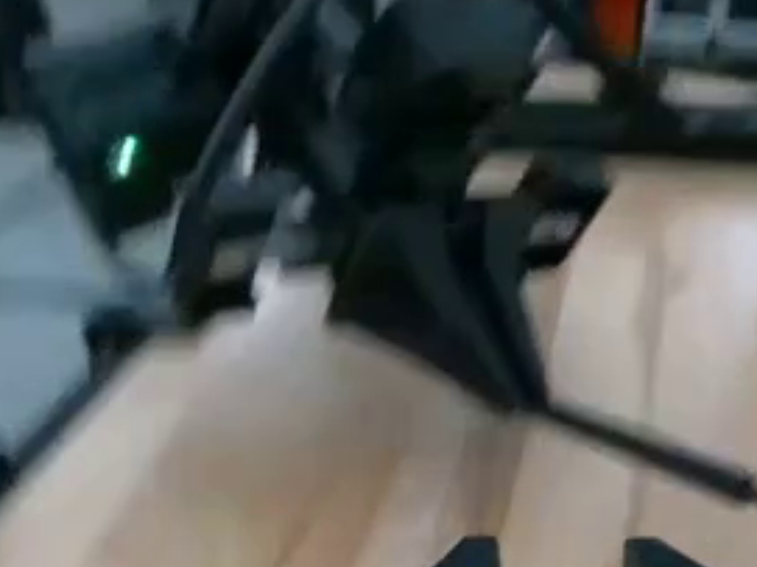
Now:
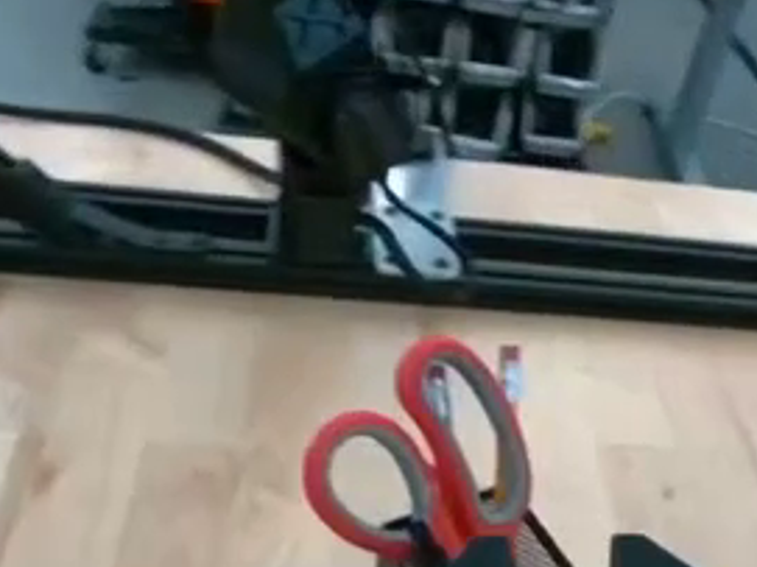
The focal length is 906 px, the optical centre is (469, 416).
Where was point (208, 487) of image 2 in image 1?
out of view
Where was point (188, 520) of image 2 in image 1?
out of view
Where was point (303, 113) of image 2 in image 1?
out of view
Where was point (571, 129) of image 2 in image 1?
out of view
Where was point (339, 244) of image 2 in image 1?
out of view
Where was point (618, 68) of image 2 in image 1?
out of view
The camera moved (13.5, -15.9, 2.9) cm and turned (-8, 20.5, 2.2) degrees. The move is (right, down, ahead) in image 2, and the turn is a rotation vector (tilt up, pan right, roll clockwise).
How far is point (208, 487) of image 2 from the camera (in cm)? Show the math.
Same point in image 1: out of view, so can't triangulate
Estimated depth ≈ 42.7 cm
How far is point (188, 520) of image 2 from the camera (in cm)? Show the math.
Same point in image 1: out of view, so can't triangulate
Estimated depth ≈ 41.2 cm
